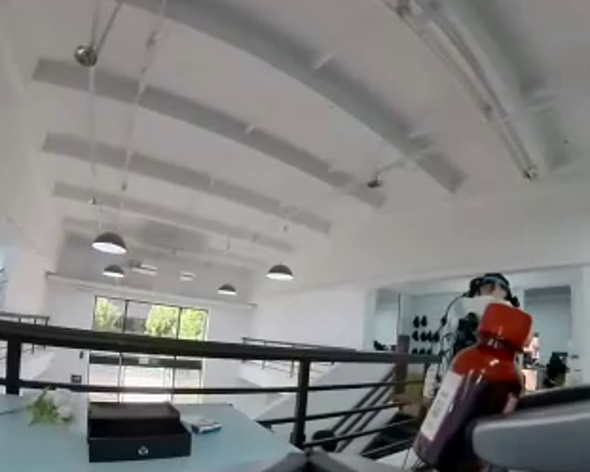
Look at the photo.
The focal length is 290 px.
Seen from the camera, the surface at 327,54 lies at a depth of 2.70 meters.
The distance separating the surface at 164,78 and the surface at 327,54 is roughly 1.88 meters.
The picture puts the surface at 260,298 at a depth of 7.31 meters.
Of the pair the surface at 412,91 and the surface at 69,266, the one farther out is the surface at 69,266.
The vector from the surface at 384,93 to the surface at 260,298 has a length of 5.61 meters.
